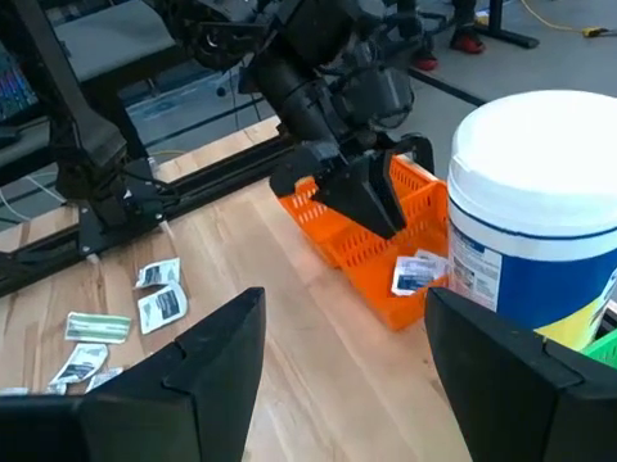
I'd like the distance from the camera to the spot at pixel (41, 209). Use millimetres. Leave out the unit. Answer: 2240
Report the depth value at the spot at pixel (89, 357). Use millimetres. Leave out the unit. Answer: 457
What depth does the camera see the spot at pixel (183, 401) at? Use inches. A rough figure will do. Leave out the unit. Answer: 2
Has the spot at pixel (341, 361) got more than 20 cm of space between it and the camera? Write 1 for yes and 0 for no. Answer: 1
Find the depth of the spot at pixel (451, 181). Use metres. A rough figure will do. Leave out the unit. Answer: 0.25
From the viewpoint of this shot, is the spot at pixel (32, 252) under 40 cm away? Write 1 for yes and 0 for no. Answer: 0
